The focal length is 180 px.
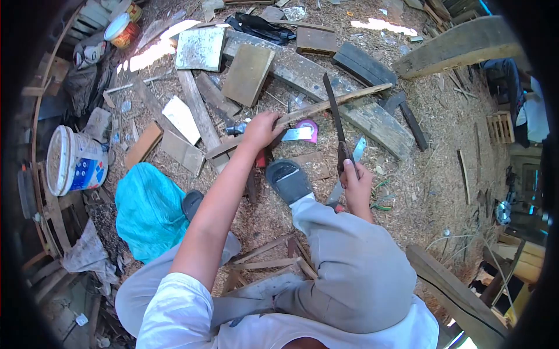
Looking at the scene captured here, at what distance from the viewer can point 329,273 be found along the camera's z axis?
21.0 centimetres

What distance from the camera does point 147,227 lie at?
496 millimetres

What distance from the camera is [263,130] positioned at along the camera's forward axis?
45.6 cm

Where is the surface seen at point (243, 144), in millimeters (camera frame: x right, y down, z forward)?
(-96, -89, 438)

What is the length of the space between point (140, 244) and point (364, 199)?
71.2 centimetres

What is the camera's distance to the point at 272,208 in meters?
0.651

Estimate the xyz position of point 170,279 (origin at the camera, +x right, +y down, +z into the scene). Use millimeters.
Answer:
(-169, 150, 200)

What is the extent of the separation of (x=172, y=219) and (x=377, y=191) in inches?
31.44

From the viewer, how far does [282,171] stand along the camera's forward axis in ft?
1.934

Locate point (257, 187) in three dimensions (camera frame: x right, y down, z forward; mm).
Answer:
(-89, 26, 643)

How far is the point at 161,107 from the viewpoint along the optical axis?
58.2cm

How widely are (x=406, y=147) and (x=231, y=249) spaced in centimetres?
76.2

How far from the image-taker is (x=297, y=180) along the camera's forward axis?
59.0cm

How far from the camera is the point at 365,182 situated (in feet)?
1.260

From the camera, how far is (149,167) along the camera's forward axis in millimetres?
544
